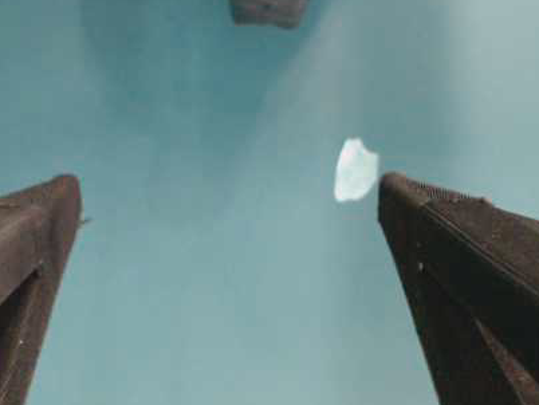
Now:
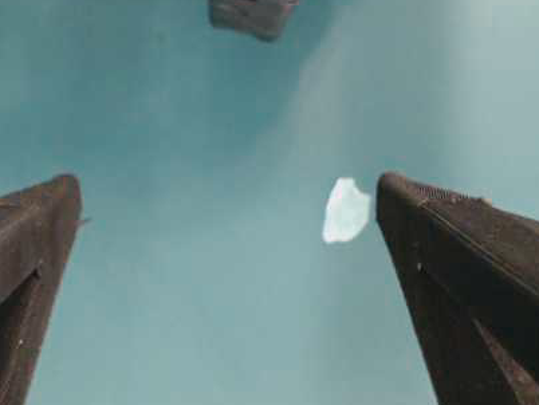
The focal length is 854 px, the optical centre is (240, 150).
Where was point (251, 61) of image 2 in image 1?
[256, 39]
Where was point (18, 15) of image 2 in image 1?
[35, 9]
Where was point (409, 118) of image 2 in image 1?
[408, 85]
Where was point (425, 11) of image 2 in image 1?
out of view
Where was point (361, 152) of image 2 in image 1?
[364, 119]
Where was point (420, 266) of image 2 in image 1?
on the gripper
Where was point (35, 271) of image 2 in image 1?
on the gripper
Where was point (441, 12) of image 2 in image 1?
out of view
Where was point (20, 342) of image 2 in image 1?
on the gripper
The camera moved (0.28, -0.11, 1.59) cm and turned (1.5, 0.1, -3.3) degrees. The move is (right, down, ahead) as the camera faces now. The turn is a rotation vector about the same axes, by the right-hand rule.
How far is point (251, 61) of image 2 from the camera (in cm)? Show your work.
Same point in image 1: (256, 39)
Lens distortion: small
With the camera's turn undone = (256, 39) rotated by (-1.5, -0.1, 3.3) degrees = (260, 63)
Shift in x = 260 − 251 = 9 px, too small to triangulate
Depth by eye ≈ 23.4 cm
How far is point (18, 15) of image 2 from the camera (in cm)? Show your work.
Same point in image 1: (35, 9)
Lens distortion: small
With the camera's turn undone = (35, 9) rotated by (-1.5, -0.1, 3.3) degrees = (42, 20)
Shift in x = 42 − 18 = 24 px
Pixels from centre = 42 − 240 = -198 px
Depth = (focal length × move right − pixels from centre × move ahead) / shift = (854 × 0.28 − (-198) × 1.59) / 24 = (239.12 − (-314.82)) / 24 = 553.94 / 24 = 23.1 cm
